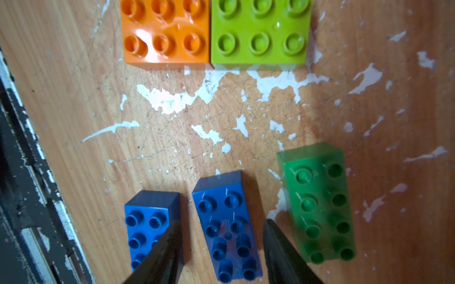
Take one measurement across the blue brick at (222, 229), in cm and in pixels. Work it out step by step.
Physical size ≈ 3.0 cm
Edge pixels: (204, 234), (250, 224)
Apparent size = sqrt((250 - 204)^2 + (234 - 224)^2) = 47 px
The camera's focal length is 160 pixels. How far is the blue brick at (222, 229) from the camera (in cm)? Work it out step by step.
Depth = focal length * physical size / apparent size = 160 * 3.0 / 47 = 10.2 cm
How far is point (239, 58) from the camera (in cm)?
8.2
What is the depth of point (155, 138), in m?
0.116
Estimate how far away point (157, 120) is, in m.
0.114
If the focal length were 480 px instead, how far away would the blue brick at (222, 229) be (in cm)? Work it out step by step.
Depth = focal length * physical size / apparent size = 480 * 3.0 / 47 = 30.6 cm
